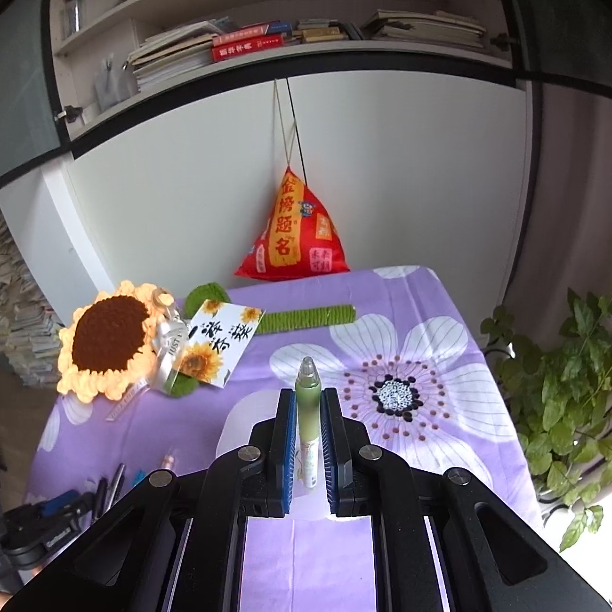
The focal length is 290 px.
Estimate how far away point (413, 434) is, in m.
0.231
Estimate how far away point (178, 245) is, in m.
0.589
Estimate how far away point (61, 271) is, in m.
0.531
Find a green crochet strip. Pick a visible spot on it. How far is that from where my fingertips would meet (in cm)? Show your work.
Where the fingertips would meet: at (309, 401), depth: about 12.9 cm
Green crochet strip: at (344, 313), depth: about 33.9 cm
Ahead = object depth - fingertip depth = 33.9 - 12.9 = 21.0 cm
Right of the fingertips: about 4.4 cm
Down from the fingertips: about -4.7 cm
Total distance = sqrt(ahead^2 + right^2 + down^2) = sqrt(21.0^2 + 4.4^2 + (-4.7)^2) = 22.0 cm
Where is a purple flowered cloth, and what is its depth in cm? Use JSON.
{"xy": [407, 370], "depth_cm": 27.9}
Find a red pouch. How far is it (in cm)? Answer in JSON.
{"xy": [300, 243], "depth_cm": 44.5}
